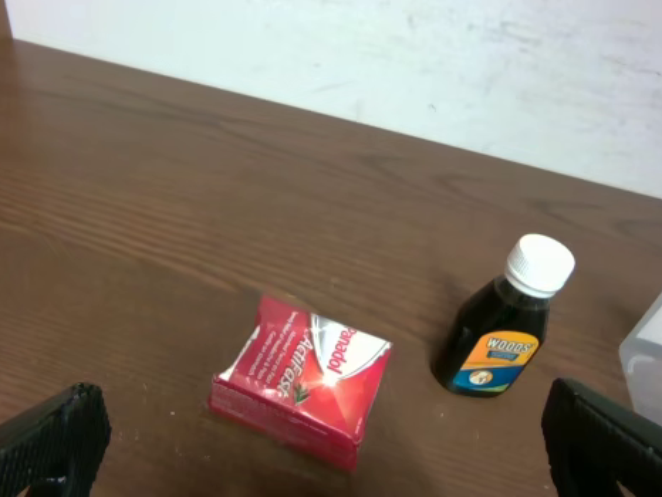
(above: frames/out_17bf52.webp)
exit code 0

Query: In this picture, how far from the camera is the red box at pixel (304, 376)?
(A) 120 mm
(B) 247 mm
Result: B
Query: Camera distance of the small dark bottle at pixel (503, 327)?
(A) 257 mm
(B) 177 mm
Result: A
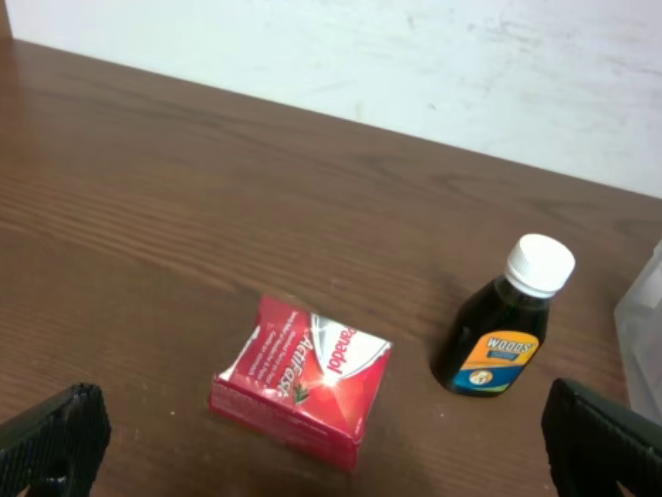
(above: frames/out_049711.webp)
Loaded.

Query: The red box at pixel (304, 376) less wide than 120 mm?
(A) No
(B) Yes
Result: B
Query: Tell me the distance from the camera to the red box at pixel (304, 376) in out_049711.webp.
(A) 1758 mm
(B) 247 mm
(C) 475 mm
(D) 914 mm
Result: B
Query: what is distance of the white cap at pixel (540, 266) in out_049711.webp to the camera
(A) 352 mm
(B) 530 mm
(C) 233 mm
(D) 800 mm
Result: C
